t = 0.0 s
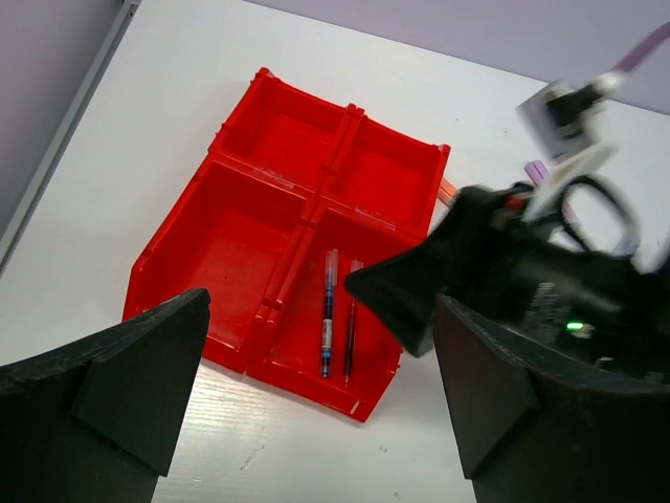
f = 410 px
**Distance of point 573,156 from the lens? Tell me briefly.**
Approximately 20.1 centimeters.

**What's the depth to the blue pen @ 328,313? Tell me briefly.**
Looks like 43.7 centimeters.

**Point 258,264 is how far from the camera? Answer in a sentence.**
The camera is 45.0 centimeters from point 258,264.

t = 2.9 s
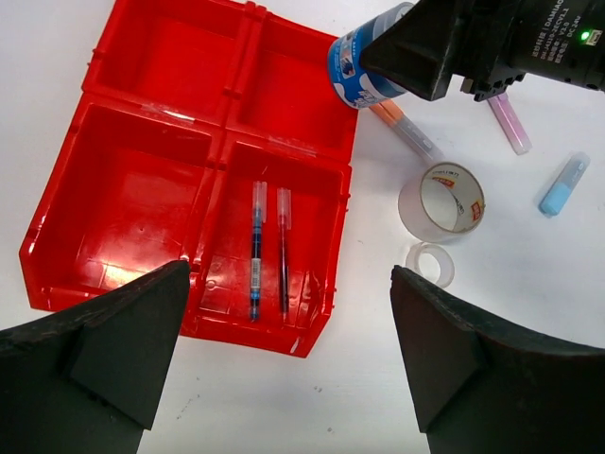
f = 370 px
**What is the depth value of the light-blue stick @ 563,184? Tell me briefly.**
Roughly 48.1 centimeters from the viewpoint.

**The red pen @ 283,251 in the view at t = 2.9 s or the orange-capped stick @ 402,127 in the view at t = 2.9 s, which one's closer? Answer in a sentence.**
The red pen is nearer the lens.

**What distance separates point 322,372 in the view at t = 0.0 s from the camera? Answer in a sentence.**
That's 41.1 centimeters.

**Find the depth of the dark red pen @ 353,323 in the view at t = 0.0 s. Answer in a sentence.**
It's about 43.9 centimeters away.

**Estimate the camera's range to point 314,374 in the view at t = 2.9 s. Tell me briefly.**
About 37.4 centimeters.

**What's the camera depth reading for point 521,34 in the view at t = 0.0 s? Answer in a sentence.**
That's 64.6 centimeters.

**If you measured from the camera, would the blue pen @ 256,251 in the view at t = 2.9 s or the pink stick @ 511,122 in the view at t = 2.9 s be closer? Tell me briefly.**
The blue pen, by the look of it.

